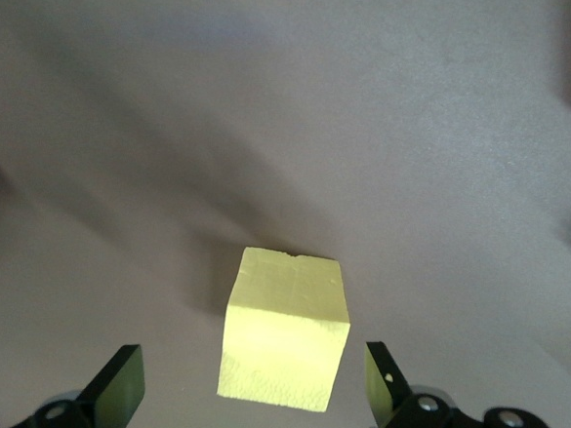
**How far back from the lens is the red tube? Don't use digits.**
No red tube visible

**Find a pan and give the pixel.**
No pan visible

